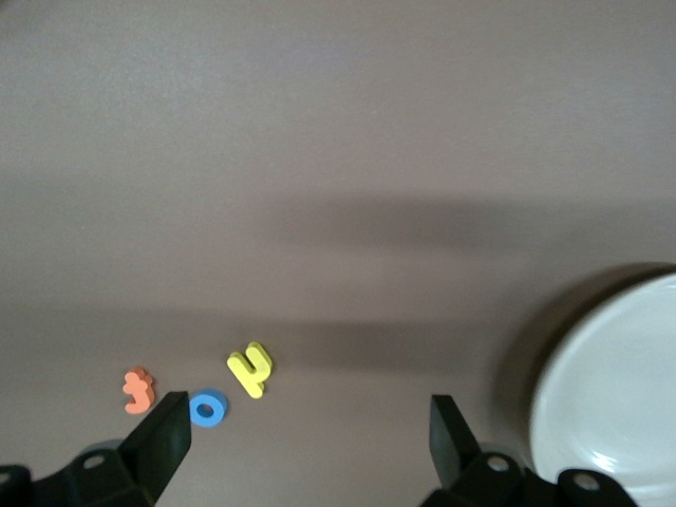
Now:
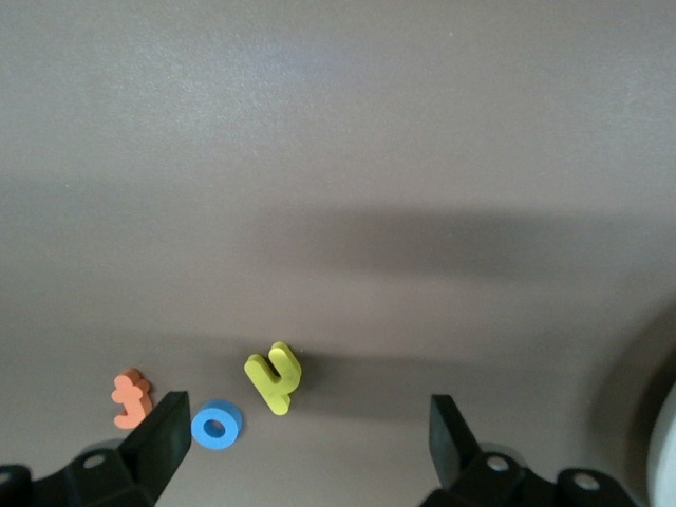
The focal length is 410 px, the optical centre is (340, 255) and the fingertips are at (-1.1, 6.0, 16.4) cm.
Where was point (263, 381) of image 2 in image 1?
[242, 372]
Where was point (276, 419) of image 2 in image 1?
[254, 402]
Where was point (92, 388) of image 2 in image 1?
[105, 382]
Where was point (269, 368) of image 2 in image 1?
[247, 362]
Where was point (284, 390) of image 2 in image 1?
[259, 378]
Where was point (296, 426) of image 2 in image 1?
[269, 406]
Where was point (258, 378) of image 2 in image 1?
[238, 370]
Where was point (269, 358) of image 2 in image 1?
[246, 355]
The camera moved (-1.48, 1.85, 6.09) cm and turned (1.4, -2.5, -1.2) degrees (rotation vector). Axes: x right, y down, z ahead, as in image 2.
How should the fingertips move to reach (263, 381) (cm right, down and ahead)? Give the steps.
Match in image 1: (242, 372)
Lens distortion: small
With the camera's turn undone = (242, 372) rotated by (-1.4, 2.5, 1.2) degrees = (258, 380)
Shift in x = 258 − 263 = -5 px, too small to triangulate
Depth ≈ 20.4 cm
Right of the camera = (x − centre x) × depth ÷ focal length = (263 − 340) × 20.4 ÷ 410 = -3.8 cm
Down from the camera = (y − centre y) × depth ÷ focal length = (381 − 255) × 20.4 ÷ 410 = 6.3 cm
Offset = (right, down, depth) − fingertips = (-3.8, 6.3, 20.4) − (-1.1, 6.0, 16.4) = (-2.7, 0.3, 4.0) cm
If I closed now, would that point be between the fingertips? no
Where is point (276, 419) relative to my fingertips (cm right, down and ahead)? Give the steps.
Match in image 1: (254, 402)
Lens distortion: small
With the camera's turn undone = (254, 402) rotated by (-1.4, 2.5, 1.2) degrees = (269, 410)
Shift in y = 410 − 419 = -9 px, too small to triangulate
Depth ≈ 21.6 cm
Right of the camera = (x − centre x) × depth ÷ focal length = (276 − 340) × 21.6 ÷ 410 = -3.4 cm
Down from the camera = (y − centre y) × depth ÷ focal length = (419 − 255) × 21.6 ÷ 410 = 8.6 cm
Offset = (right, down, depth) − fingertips = (-3.4, 8.6, 21.6) − (-1.1, 6.0, 16.4) = (-2.3, 2.6, 5.2) cm
If I closed now, would that point be between the fingertips? no
